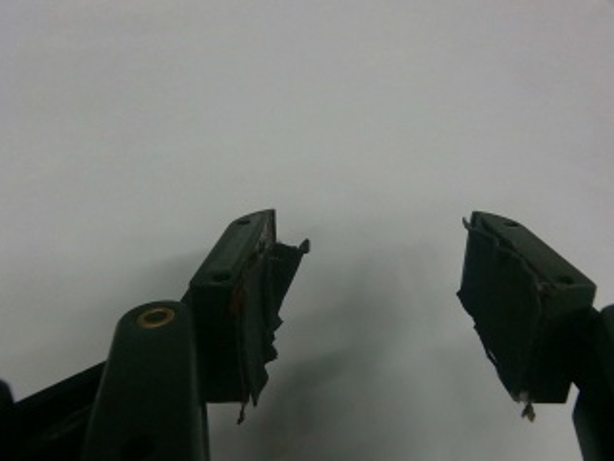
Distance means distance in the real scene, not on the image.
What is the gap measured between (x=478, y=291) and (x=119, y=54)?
16.7 centimetres

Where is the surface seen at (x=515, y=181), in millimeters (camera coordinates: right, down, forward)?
(83, -19, 159)

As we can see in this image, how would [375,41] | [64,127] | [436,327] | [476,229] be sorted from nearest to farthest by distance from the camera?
[476,229]
[436,327]
[64,127]
[375,41]

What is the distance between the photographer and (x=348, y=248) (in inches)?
5.37

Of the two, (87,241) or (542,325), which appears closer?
(542,325)

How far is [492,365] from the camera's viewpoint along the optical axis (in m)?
0.120

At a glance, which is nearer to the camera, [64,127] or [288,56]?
[64,127]

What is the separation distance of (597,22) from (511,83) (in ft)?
0.319

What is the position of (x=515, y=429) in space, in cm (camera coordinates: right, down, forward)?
(5.8, 5.5, 11.1)

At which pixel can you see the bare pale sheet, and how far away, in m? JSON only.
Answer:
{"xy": [215, 116], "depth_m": 0.162}

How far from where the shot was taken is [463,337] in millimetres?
124

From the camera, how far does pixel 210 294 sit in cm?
7.2

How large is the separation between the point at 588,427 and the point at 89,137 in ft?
0.536

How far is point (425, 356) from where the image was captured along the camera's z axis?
0.393ft

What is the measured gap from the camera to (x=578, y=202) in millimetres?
157

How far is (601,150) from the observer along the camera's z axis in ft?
0.570

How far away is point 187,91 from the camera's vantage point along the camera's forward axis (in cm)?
16.8

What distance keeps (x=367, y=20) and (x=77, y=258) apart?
0.170 m
